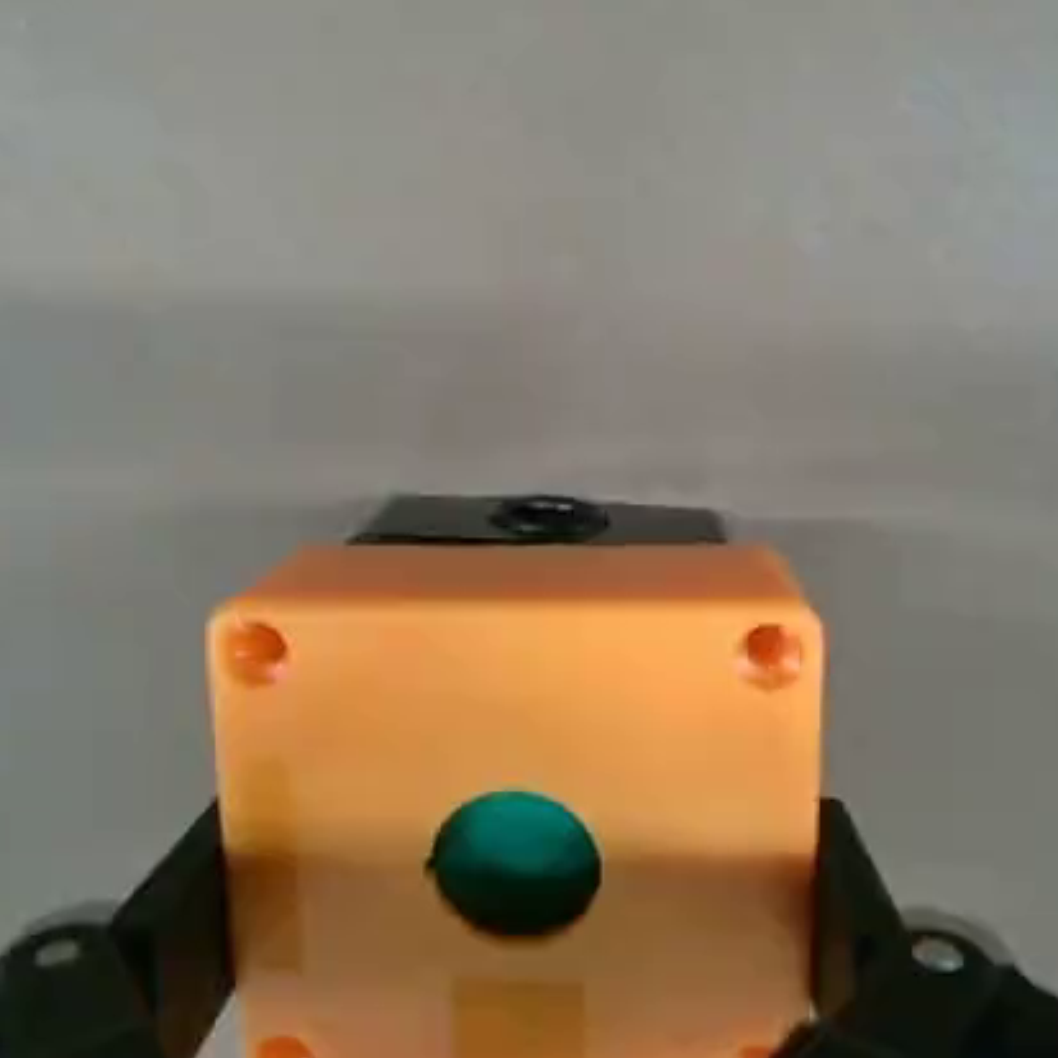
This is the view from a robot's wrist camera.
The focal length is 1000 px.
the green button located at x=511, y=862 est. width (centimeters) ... 2
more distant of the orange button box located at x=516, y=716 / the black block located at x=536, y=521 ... black block
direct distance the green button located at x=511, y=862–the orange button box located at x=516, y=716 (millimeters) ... 20
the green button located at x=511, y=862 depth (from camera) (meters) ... 0.13
